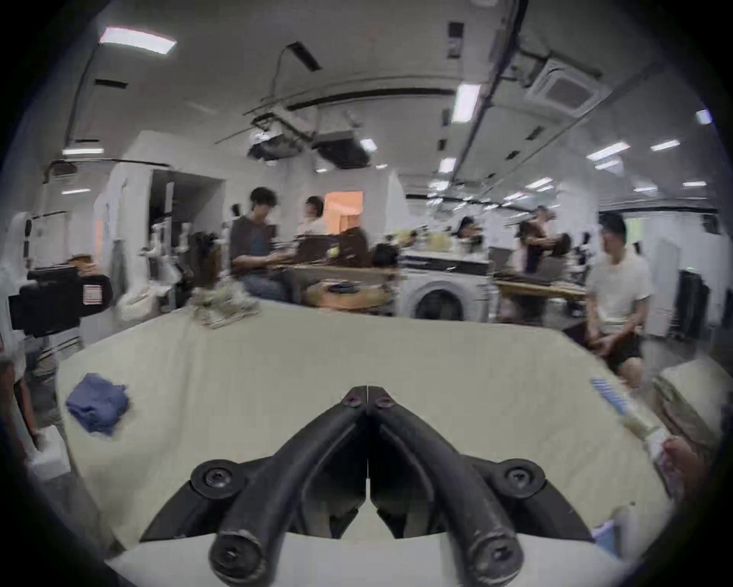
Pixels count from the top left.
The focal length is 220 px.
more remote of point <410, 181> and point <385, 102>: point <410, 181>
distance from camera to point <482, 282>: 1.24 meters
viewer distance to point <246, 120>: 4.26 meters
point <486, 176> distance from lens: 6.58 meters
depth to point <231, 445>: 0.28 meters
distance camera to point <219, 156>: 3.53 meters
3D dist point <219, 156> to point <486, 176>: 8.52 meters
